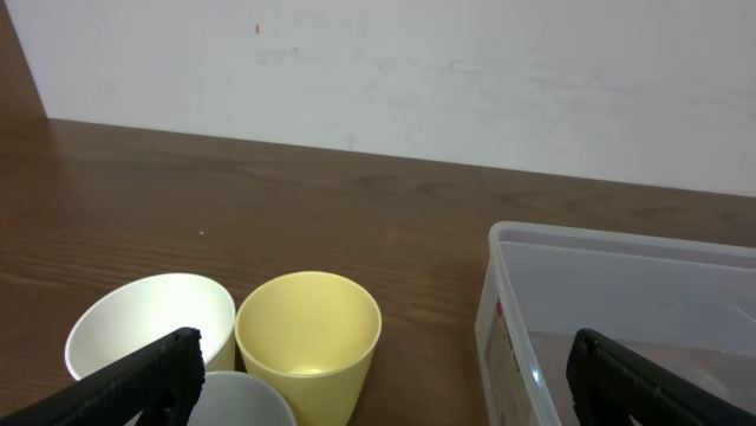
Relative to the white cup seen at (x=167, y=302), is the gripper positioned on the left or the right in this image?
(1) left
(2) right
2
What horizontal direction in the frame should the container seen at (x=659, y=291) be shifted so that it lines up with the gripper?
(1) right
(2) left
2
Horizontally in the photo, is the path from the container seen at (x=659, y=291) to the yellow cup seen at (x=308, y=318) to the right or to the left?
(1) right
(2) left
2
